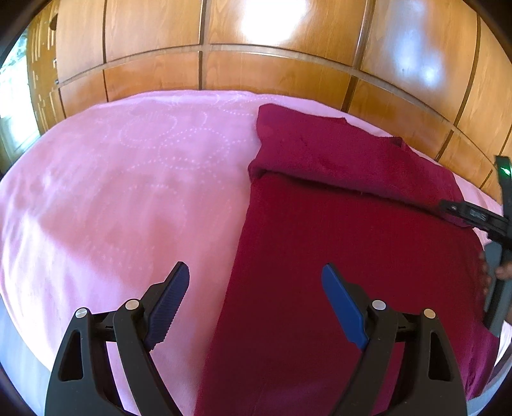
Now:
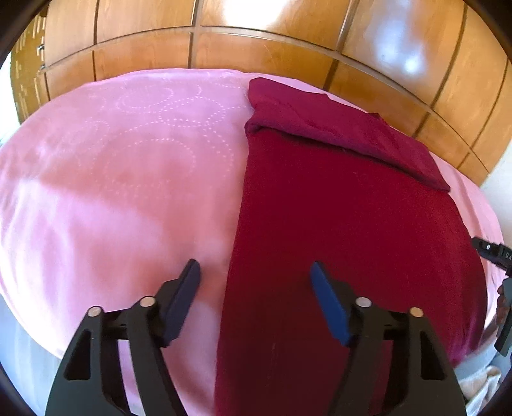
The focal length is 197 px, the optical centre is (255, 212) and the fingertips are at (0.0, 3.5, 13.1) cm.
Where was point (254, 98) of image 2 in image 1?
[261, 131]
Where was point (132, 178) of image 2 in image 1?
[120, 239]
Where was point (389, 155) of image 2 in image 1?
[411, 195]
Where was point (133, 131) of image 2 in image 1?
[130, 172]
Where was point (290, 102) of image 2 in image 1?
[302, 135]
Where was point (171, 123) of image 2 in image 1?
[169, 164]
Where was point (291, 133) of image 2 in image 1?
[300, 177]
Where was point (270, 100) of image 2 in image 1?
[278, 134]
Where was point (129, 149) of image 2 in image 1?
[123, 196]
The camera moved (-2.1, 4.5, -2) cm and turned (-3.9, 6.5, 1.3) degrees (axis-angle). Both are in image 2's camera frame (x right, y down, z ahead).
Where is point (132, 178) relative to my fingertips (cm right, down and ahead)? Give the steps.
In image 1: (120, 239)
Lens distortion: too large to triangulate
Depth ≈ 15.0 cm
Right of the camera ≈ -11.0 cm
Down from the camera ≈ -3.0 cm
Offset = (right, down, depth) - fingertips = (-11.0, -3.0, 15.0) - (0.0, 3.5, 13.1) = (-11.0, -6.5, 1.9) cm
Is that point where the fingertips would close? no
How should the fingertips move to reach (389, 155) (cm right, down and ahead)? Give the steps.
In image 1: (411, 195)
Lens distortion: too large to triangulate
Depth ≈ 24.1 cm
Right of the camera ≈ 20.5 cm
Down from the camera ≈ -8.7 cm
Offset = (right, down, depth) - fingertips = (20.5, -8.7, 24.1) - (0.0, 3.5, 13.1) = (20.5, -12.2, 11.0) cm
Is that point where the fingertips would close? no
